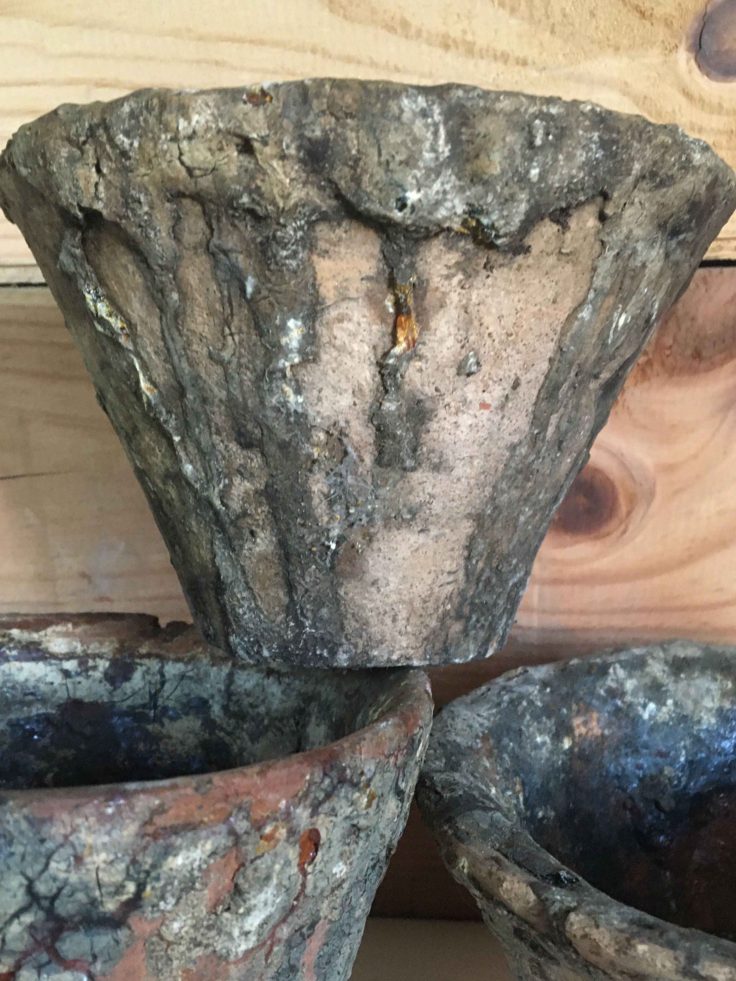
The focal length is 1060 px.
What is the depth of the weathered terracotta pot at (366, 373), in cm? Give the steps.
Edges: (0, 188), (734, 188)
True size ≈ 15.5 cm
Apparent size = 734 - 0 = 734 px
Depth = focal length × true size / apparent size = 1060 × 15.5 / 734 = 22.4 cm
